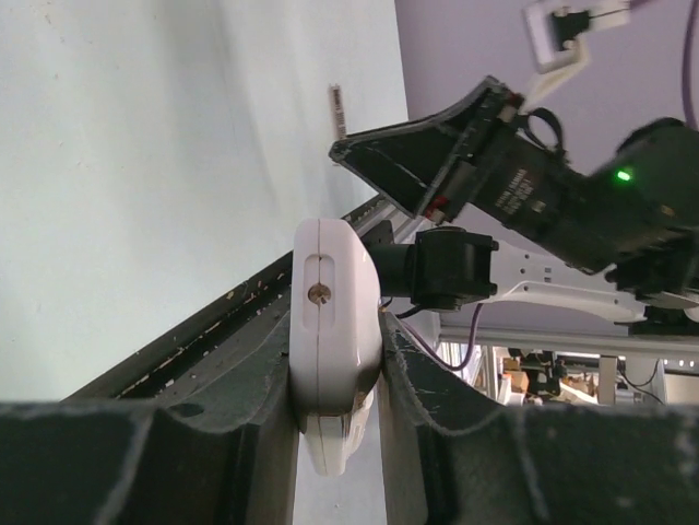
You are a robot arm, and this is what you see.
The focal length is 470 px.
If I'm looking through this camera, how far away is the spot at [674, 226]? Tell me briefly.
255 millimeters from the camera.
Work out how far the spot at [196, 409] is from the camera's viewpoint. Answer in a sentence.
The spot at [196, 409] sits about 74 millimeters away.
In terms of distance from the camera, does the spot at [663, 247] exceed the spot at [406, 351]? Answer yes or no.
Yes.
